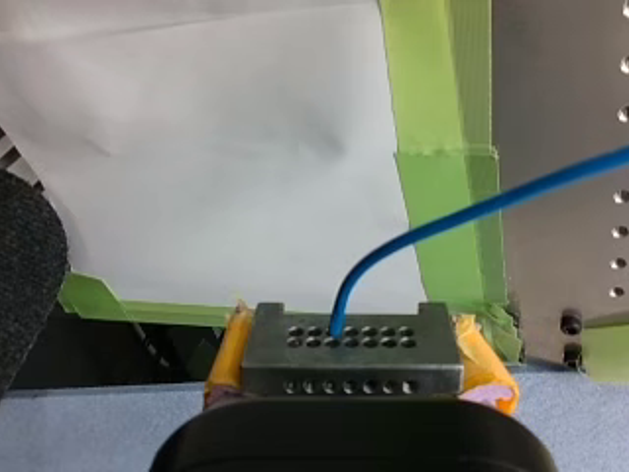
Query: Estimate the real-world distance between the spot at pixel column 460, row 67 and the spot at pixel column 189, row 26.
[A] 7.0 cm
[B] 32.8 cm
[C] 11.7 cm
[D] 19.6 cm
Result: C
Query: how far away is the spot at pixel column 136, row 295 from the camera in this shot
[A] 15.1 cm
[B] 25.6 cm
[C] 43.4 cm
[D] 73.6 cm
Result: C
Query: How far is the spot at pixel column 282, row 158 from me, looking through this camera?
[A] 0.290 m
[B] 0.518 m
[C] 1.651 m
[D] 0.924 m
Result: A
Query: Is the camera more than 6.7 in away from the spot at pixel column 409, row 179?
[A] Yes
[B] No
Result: A
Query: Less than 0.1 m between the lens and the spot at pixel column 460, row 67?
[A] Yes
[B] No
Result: B
